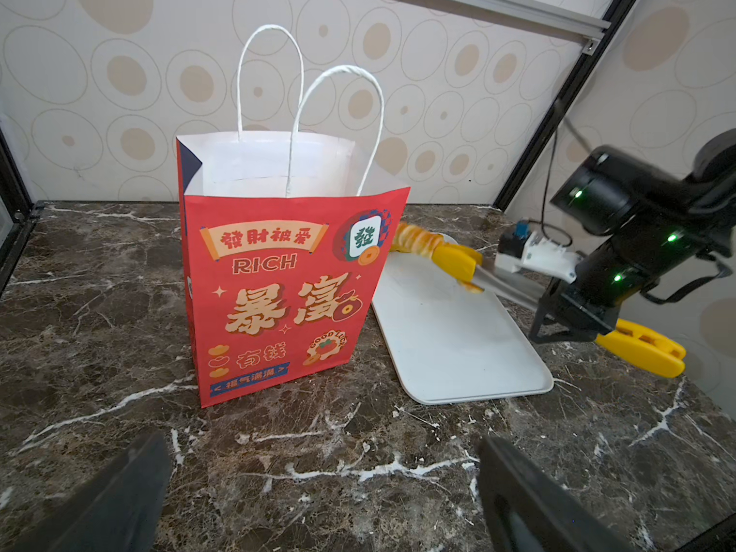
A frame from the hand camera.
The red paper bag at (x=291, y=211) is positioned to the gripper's left.
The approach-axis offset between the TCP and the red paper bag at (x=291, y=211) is 7.7in.
